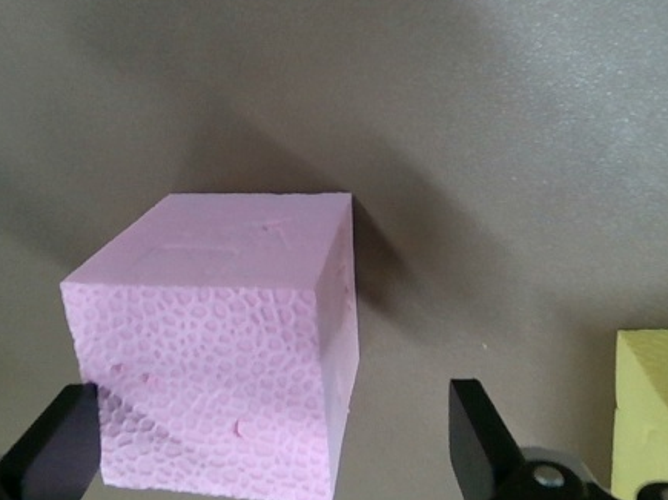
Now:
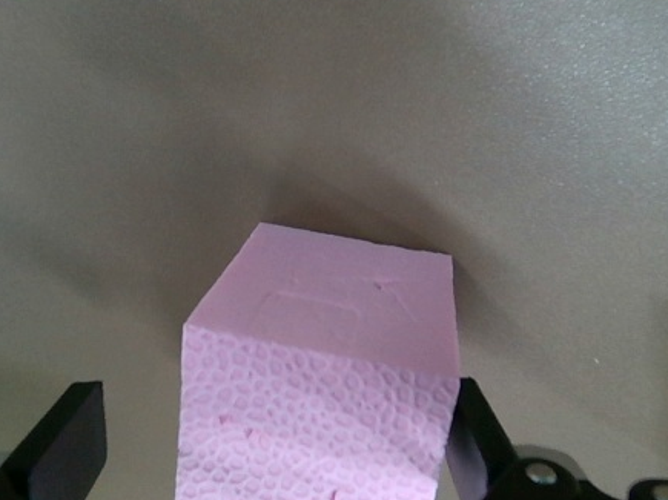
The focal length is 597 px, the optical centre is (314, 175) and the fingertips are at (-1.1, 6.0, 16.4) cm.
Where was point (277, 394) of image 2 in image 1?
[157, 334]
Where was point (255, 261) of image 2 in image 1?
[150, 225]
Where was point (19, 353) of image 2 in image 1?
out of view
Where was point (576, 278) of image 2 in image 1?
[469, 267]
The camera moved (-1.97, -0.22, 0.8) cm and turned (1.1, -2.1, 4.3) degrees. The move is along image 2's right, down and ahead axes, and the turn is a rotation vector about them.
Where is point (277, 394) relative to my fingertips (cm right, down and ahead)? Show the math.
Match in image 1: (157, 334)
Lens distortion: small
With the camera's turn undone = (157, 334) rotated by (-1.1, 2.1, -4.3) degrees = (192, 355)
Shift in x = 192 - 277 = -85 px
Pixels from centre = 192 - 314 = -122 px
Depth = (focal length * move right - pixels from centre * move ahead) / shift = (597 * (-1.97) - (-122) * 0.8) / (-85) = (-1176.09 - (-97.6)) / (-85) = -1078.49 / (-85) = 12.7 cm
Right of the camera = (x - centre x) * depth / focal length = (277 - 314) * 12.7 / 597 = -0.8 cm
Down from the camera = (y - centre y) * depth / focal length = (394 - 175) * 12.7 / 597 = 4.7 cm
From the fingertips = (right, down, depth) - fingertips = (-0.8, 4.7, 12.7) - (-1.1, 6.0, 16.4) = (0.3, -1.3, -3.7) cm
Between the fingers? maybe
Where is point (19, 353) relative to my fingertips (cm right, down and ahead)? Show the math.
Match in image 1: out of view, so can't triangulate
Depth by eye ≈ 21.6 cm
Right of the camera = (x - centre x) * depth / focal length = (19 - 314) * 21.6 / 597 = -10.7 cm
Down from the camera = (y - centre y) * depth / focal length = (353 - 175) * 21.6 / 597 = 6.4 cm
From the fingertips = (right, down, depth) - fingertips = (-10.7, 6.4, 21.6) - (-1.1, 6.0, 16.4) = (-9.6, 0.4, 5.2) cm
Between the fingers? no
